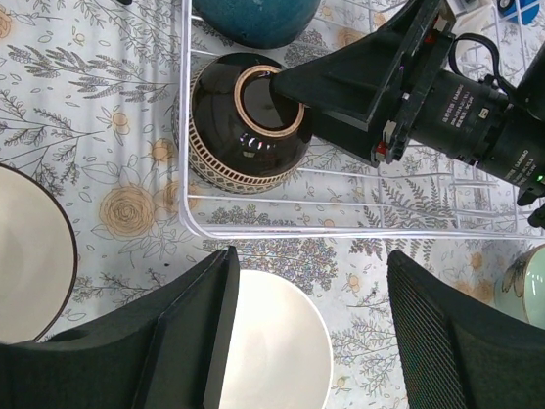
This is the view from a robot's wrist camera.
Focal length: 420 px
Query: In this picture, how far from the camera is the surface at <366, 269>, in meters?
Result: 0.414m
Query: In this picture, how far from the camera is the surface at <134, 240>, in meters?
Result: 0.329m
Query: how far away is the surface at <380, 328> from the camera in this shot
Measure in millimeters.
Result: 411mm
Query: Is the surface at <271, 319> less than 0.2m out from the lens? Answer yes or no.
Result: no
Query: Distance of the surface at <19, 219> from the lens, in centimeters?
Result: 29.6cm
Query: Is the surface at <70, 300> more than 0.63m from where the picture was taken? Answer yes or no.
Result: no
